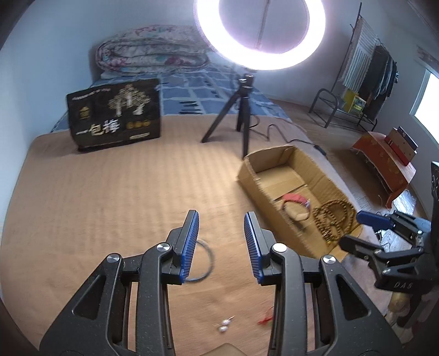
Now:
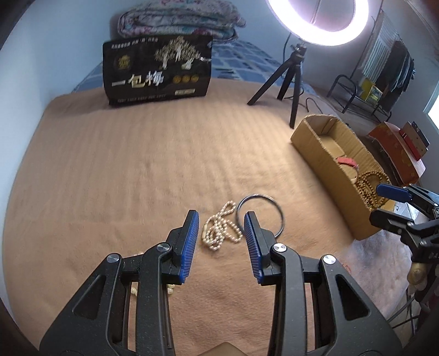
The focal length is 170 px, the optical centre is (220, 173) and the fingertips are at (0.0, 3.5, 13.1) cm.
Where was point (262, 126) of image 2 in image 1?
[209, 166]
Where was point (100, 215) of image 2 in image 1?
[68, 248]
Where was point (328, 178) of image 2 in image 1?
[271, 218]
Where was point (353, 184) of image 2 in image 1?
[296, 223]
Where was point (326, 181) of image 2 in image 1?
[271, 220]
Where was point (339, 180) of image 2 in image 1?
[278, 221]
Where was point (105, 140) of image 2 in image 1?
[73, 184]
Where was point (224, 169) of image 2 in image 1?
[162, 214]
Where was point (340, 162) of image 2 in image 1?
[285, 199]
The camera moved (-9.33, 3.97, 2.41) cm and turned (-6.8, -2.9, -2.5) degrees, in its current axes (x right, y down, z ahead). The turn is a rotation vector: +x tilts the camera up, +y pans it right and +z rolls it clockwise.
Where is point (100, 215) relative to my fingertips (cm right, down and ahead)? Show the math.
Same point in image 1: (68, 248)
Lens distortion: too large to triangulate
Estimated depth: about 17.6 cm
Right of the camera: about -15.8 cm
Down from the camera: about 5.5 cm
From the fingertips = (right, down, depth) - fingertips = (-15.8, 5.5, 17.6) - (0.0, 3.5, 13.1) = (-15.8, 2.0, 4.5) cm
Between the fingers? no
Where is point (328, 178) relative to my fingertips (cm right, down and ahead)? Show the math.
Same point in image 1: (271, 218)
Lens distortion: too large to triangulate
Estimated depth: about 25.6 cm
Right of the camera: about 19.3 cm
Down from the camera: about 1.1 cm
From the fingertips = (right, down, depth) - fingertips = (19.3, 1.1, 25.6) - (0.0, 3.5, 13.1) = (19.3, -2.4, 12.5) cm
Between the fingers? no
